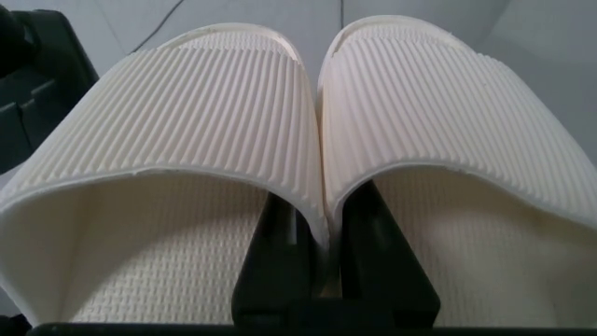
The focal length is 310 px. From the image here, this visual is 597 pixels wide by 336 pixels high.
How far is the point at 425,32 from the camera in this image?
172 mm

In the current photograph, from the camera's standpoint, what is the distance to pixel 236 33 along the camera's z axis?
0.180m

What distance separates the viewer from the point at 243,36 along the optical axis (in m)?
0.177

